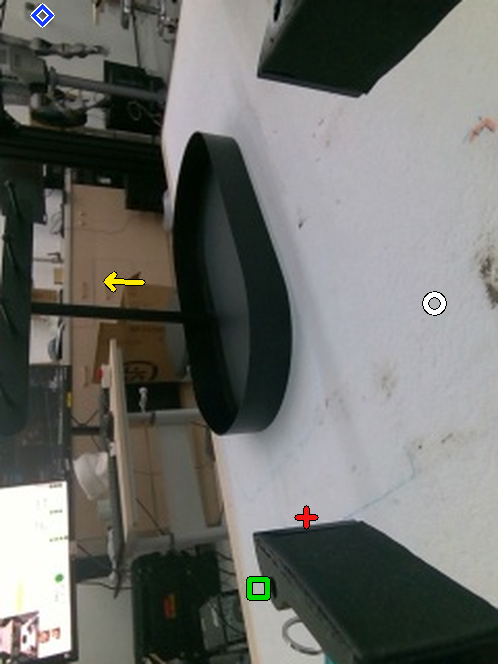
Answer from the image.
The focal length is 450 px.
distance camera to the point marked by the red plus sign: 28.0 cm
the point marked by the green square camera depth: 35.4 cm
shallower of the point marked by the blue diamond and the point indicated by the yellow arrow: The point indicated by the yellow arrow
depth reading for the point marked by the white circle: 18.3 cm
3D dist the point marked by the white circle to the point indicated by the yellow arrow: 305.5 cm
